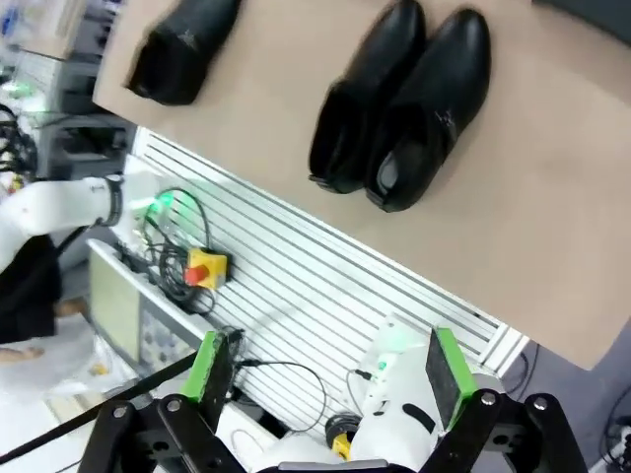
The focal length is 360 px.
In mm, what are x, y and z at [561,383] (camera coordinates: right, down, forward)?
(995, 569, 1131)

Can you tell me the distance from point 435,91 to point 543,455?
0.343 meters

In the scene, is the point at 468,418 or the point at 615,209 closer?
the point at 468,418

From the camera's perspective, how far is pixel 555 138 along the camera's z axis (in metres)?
0.338

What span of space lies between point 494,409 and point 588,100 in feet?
1.334

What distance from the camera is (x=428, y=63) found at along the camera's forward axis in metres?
0.342

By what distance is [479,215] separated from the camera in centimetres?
40.1

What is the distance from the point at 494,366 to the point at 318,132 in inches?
18.94

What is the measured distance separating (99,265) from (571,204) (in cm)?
120.3

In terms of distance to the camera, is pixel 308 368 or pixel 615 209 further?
pixel 308 368

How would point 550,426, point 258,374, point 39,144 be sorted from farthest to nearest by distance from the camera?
point 39,144, point 258,374, point 550,426

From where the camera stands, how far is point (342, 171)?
38.5 cm

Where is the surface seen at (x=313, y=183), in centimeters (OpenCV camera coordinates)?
(-0.5, -8.5, 50.4)

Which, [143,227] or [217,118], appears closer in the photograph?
[217,118]

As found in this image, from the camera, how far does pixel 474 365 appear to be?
0.556 meters

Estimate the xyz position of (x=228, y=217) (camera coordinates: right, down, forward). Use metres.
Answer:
(-0.195, -0.059, 0.773)

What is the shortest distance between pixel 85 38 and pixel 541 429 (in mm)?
2007

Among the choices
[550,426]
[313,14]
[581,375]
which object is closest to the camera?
[550,426]

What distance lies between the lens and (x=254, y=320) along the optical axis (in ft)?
2.573

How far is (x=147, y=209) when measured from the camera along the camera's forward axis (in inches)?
33.03

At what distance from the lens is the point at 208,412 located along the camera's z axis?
102mm

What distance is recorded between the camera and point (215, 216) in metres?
0.791

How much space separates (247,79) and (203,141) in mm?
138
